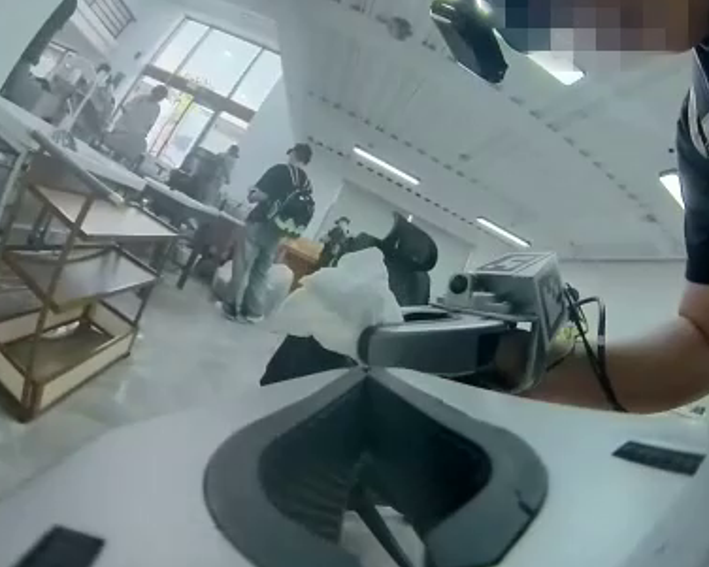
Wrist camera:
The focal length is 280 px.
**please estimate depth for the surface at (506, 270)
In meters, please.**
0.22

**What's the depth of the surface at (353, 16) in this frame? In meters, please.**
1.80

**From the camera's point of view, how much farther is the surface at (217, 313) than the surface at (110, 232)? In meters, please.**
1.75

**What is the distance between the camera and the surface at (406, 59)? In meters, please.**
2.12

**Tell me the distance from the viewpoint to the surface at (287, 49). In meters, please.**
2.39

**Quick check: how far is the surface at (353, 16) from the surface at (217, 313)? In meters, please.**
2.87

